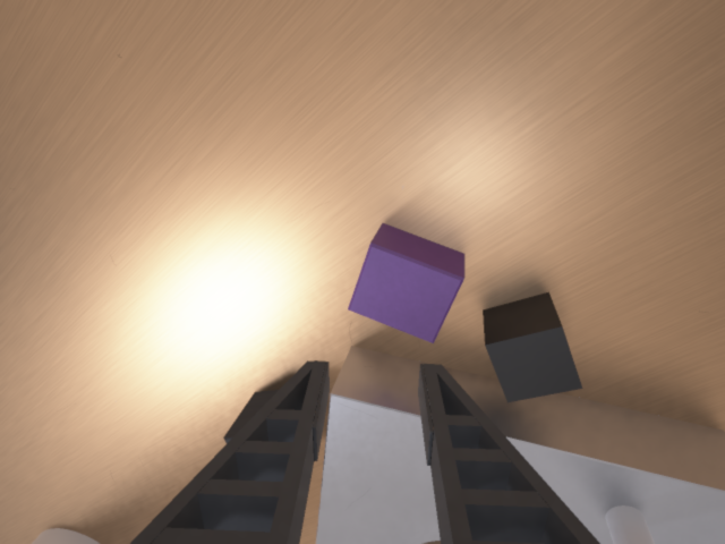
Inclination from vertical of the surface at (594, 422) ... 0 degrees
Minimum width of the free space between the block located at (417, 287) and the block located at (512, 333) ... 0.016 m
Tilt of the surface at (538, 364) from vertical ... 90 degrees
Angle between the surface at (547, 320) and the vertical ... 0 degrees
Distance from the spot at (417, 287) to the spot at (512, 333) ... 0.038 m
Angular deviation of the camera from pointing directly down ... 27 degrees
